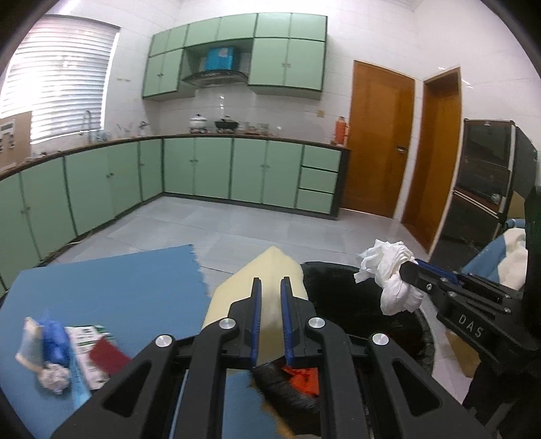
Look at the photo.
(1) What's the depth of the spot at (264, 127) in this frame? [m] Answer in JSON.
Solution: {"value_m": 1.975}
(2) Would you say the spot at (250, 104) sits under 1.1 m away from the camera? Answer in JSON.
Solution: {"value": false}
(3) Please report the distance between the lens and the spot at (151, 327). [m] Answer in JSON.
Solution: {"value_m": 0.258}
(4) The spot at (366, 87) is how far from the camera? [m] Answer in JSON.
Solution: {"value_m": 1.912}
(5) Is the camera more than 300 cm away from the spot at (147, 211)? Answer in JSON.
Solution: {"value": false}
